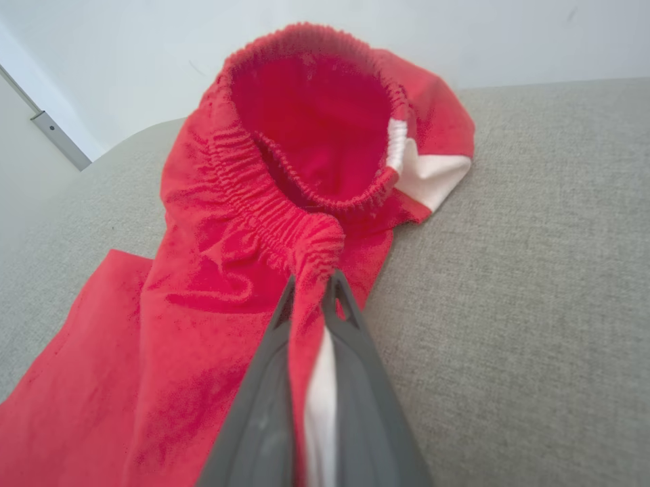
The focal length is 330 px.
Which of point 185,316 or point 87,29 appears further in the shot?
point 87,29

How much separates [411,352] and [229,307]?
0.066 metres

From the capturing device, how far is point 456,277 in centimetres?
13.3

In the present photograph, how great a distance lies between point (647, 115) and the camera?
170 millimetres

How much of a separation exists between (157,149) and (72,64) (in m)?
0.619

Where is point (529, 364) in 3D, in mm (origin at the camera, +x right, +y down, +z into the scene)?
(65, 39, 104)

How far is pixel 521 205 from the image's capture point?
5.85 inches

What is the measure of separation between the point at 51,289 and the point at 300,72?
240mm

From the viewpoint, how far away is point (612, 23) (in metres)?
0.290

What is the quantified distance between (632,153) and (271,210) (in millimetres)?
172

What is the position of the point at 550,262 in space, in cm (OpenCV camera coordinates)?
(8.6, 0.7, 12.5)

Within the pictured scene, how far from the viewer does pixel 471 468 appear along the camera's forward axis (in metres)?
0.092

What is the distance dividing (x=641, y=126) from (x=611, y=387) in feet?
0.489

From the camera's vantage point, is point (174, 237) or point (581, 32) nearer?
point (174, 237)

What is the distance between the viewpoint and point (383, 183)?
116mm

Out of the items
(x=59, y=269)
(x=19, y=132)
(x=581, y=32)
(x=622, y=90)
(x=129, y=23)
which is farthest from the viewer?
(x=19, y=132)

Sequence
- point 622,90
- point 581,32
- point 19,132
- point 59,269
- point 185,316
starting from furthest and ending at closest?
point 19,132 → point 581,32 → point 59,269 → point 622,90 → point 185,316

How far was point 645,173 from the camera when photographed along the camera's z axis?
0.462 ft

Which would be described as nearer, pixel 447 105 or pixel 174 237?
pixel 174 237

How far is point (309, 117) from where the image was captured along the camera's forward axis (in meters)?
0.130

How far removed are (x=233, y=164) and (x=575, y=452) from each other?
0.130 metres

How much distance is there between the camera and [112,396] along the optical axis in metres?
0.134

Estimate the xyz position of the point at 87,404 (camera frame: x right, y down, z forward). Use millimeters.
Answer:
(-99, 67, 136)
